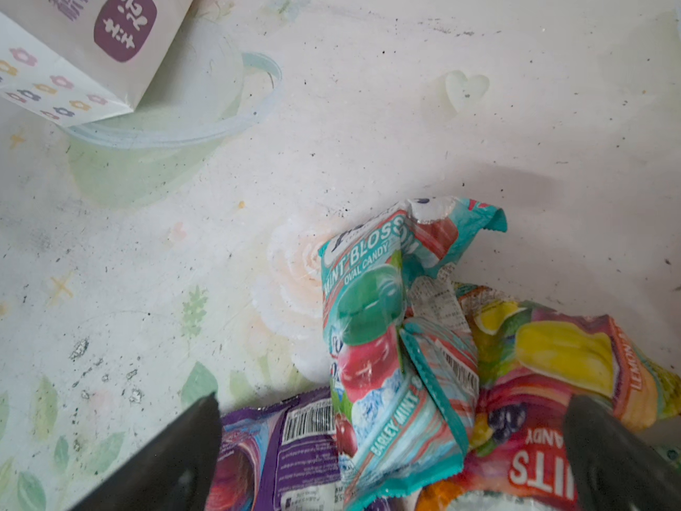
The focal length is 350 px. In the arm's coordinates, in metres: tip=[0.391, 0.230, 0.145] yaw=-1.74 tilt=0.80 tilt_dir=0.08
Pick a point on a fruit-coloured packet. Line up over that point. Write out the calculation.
Fruit-coloured packet: at (397, 333)
Spot straight below the gripper: (420, 389)
Gap right in the image ≈ -0.008 m
Gap up in the image ≈ 0.020 m
Image right, in the arm's axes = (cos(yaw), sin(yaw)) = (cos(-1.74), sin(-1.74)) = (-0.168, -0.986)
Image up, in the arm's axes = (-sin(yaw), cos(yaw)) = (0.986, -0.168)
Move = gap right · image right + gap up · image up = -0.008 · (-0.168, -0.986) + 0.020 · (0.986, -0.168) = (0.021, 0.005) m
Goal = tip + move = (0.391, 0.230) + (0.021, 0.005) = (0.412, 0.235) m
Length of the move = √(0.021² + 0.005²) = 0.022 m
Already lined up (within 0.02 m)? 0.022 ≥ 0.02, so no
